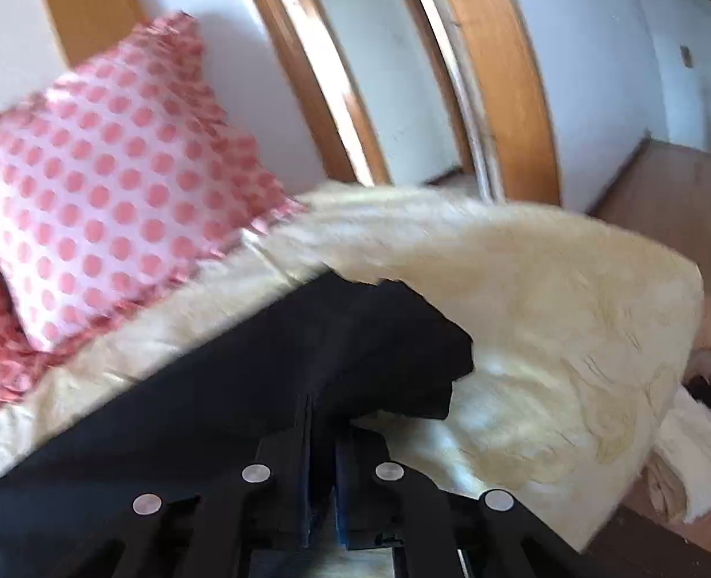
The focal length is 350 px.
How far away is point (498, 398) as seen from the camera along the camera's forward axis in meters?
0.137

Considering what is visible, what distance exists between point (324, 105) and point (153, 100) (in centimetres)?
36.4

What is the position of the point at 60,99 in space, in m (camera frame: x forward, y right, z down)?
(0.297, -0.384, -0.271)

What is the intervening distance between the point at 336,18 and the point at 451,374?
2.557 meters

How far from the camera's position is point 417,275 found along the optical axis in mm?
235

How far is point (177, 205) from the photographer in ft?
1.241

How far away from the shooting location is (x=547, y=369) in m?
0.139

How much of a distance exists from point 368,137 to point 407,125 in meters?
0.486

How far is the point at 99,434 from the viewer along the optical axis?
0.158m

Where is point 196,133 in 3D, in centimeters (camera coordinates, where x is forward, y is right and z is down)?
(39.4, -20.0, -20.6)

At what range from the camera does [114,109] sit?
32.7 cm

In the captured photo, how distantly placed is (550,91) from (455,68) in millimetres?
411

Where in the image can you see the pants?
(368, 344)

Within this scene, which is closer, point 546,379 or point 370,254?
point 546,379

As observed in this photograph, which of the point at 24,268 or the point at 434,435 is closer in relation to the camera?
the point at 434,435

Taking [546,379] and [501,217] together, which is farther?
[501,217]

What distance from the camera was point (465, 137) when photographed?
263.7cm

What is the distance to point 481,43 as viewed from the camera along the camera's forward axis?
112.2 cm
